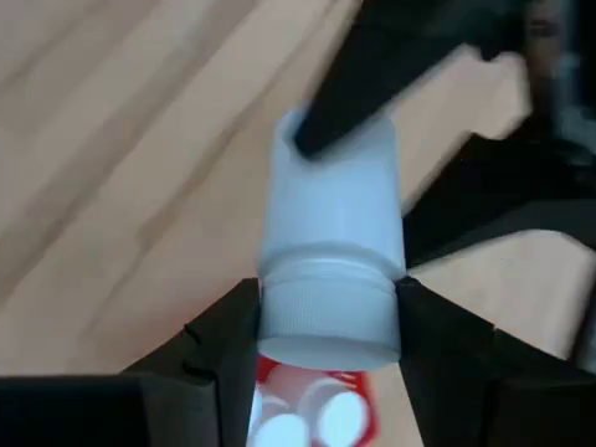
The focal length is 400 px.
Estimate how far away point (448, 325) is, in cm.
7.5
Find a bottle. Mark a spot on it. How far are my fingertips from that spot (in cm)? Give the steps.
Where the fingertips would meet: at (322, 295), depth ≈ 10.9 cm
Bottle: at (329, 266), depth ≈ 8.8 cm
Ahead = object depth − fingertip depth = 8.8 − 10.9 = -2.1 cm
Right of the fingertips ≈ -0.1 cm
Down from the fingertips ≈ -1.0 cm
Straight-line distance = √(ahead² + right² + down²) = √((-2.1)² + (-0.1)² + (-1.0)²) = 2.3 cm
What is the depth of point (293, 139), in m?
0.100
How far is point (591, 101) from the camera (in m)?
0.128
